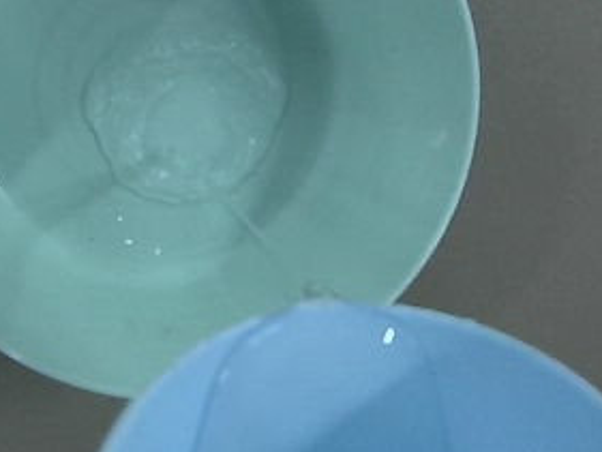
I want to know how far the spot at pixel (401, 412) is from the camera. Roughly is fine. Use a full sentence.
=> The estimated depth of the spot at pixel (401, 412) from the camera is 0.17 m.
What is the depth separation between the spot at pixel (202, 416) and the spot at pixel (200, 330), the farther of the two? Roughly is fine. Use a full sentence.
=> The depth gap between the spot at pixel (202, 416) and the farther spot at pixel (200, 330) is 0.06 m.
The spot at pixel (215, 444) further away than the spot at pixel (431, 108)?
=> no
Depth to the spot at pixel (232, 127), please. Roughly is fine. Use a full sentence.
=> The spot at pixel (232, 127) lies at roughly 0.23 m from the camera.
